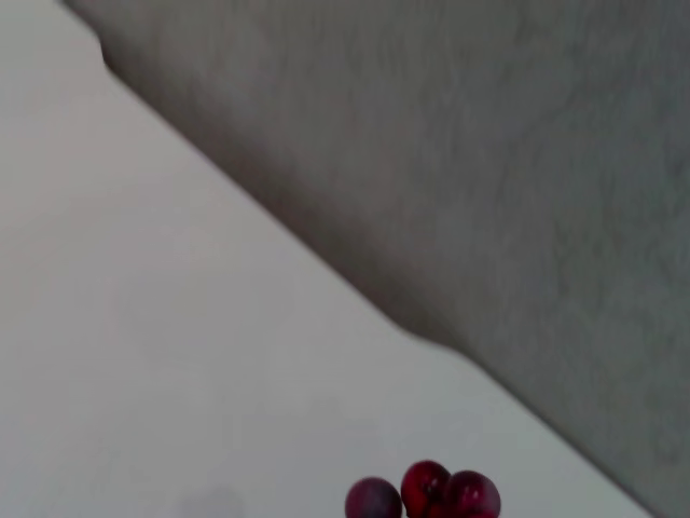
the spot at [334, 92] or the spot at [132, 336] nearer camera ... The spot at [132, 336].
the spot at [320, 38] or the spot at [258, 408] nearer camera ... The spot at [258, 408].
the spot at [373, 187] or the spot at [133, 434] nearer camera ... The spot at [133, 434].
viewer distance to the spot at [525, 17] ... 0.39 m.
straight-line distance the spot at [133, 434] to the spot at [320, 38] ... 0.30 m.
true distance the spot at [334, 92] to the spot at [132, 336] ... 0.23 m.
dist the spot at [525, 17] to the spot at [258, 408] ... 0.27 m.
